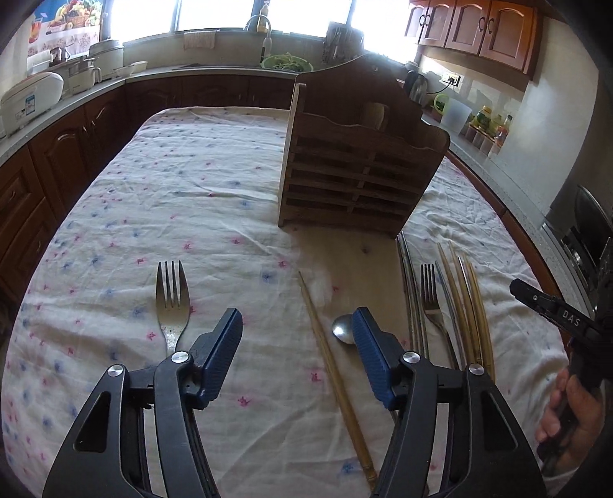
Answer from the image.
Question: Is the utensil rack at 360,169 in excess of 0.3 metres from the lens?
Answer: No

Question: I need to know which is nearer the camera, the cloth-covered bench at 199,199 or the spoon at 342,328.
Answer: the spoon

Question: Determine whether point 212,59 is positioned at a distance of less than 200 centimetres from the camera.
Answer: Yes

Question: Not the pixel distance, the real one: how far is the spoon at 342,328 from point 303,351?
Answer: About 3.6 centimetres apart.

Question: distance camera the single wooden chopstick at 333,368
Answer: It's about 15.1 centimetres away.

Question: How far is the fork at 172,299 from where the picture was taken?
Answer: 16.0 centimetres from the camera.

